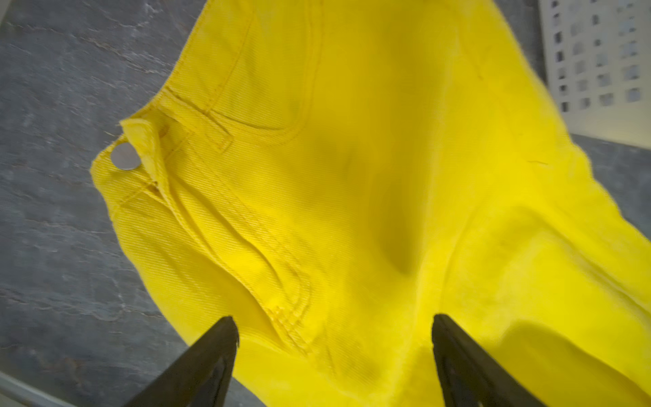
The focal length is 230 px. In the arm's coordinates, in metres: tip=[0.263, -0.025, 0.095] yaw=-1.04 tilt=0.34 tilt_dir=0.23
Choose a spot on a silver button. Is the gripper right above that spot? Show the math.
Silver button: at (125, 158)
Spot straight below the gripper: (317, 258)
Error right in the image ≈ -0.117 m
Error up in the image ≈ 0.067 m
Image right, in the arm's axes = (cos(yaw), sin(yaw)) = (cos(-1.04), sin(-1.04)) = (0.506, -0.862)
Image up, in the arm's axes = (-sin(yaw), cos(yaw)) = (0.862, 0.506)
Move = error right * image right + error up * image up = -0.117 * (0.506, -0.862) + 0.067 * (0.862, 0.506) = (-0.001, 0.135) m
Goal = tip + move = (0.263, -0.025) + (-0.001, 0.135) = (0.262, 0.110) m
Distance to move = sqrt((-0.001)^2 + 0.135^2) = 0.135 m
Lined up (within 0.02 m)? 0.135 >= 0.02, so no
